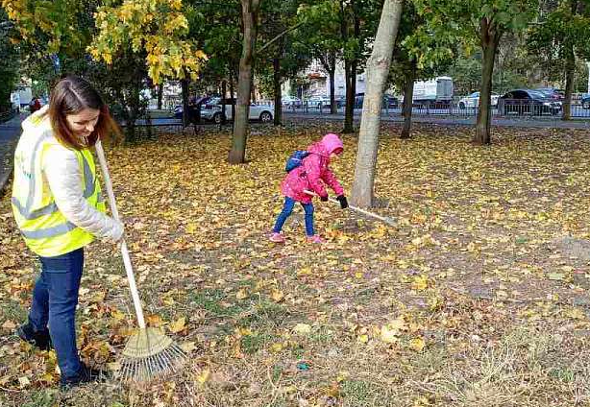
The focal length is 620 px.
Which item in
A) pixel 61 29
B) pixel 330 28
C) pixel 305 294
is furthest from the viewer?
pixel 330 28

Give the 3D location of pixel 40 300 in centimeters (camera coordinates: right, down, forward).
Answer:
(-172, 67, 435)

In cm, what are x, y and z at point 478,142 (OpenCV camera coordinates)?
(545, -181, 1826)

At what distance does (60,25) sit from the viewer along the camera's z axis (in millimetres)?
12643

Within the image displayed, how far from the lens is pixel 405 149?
17362 millimetres

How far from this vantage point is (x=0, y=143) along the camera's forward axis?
73.5 feet

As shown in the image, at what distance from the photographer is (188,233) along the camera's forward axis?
317 inches

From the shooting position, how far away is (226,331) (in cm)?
480

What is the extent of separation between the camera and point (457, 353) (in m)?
4.25

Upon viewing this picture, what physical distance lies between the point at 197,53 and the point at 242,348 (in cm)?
603

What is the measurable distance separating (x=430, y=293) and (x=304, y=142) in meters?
15.4

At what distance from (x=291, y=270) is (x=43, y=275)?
2827mm

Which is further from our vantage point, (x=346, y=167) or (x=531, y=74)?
(x=531, y=74)

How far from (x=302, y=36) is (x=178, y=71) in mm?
16108

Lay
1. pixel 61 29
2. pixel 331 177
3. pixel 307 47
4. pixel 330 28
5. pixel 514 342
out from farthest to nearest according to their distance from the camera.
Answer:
pixel 307 47 > pixel 330 28 > pixel 61 29 > pixel 331 177 > pixel 514 342

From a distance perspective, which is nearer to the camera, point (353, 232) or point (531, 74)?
point (353, 232)

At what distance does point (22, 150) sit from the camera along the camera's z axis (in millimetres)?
3548

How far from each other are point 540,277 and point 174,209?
5.74 metres

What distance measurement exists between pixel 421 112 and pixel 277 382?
113 feet

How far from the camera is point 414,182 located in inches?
450

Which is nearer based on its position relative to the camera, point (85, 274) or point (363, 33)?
point (85, 274)

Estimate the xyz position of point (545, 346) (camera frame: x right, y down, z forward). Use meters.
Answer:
(1.76, 1.00, 4.20)

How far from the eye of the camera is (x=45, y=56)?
18.8 m
